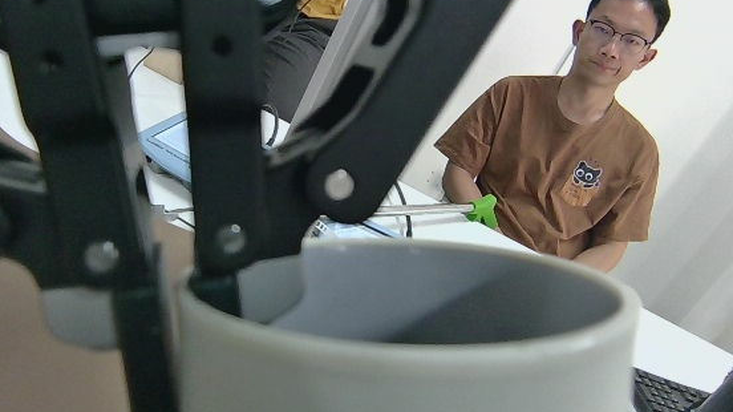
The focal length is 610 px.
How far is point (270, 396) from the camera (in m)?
0.09
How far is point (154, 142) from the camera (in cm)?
94.7
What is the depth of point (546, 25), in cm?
228.5
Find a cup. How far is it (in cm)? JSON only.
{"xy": [424, 359], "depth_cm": 8.2}
